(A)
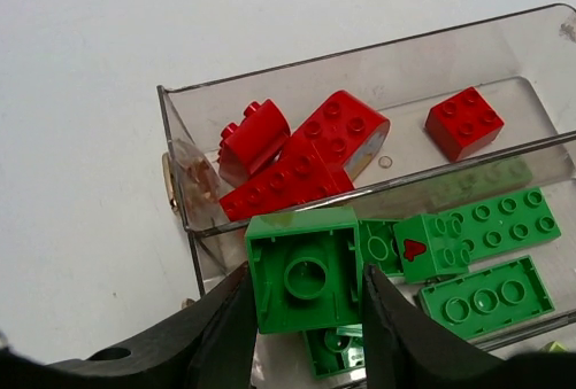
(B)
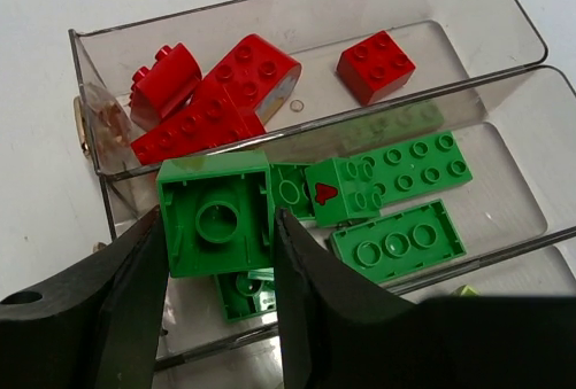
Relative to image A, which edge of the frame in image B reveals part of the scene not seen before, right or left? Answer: right
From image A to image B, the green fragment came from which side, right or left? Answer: right
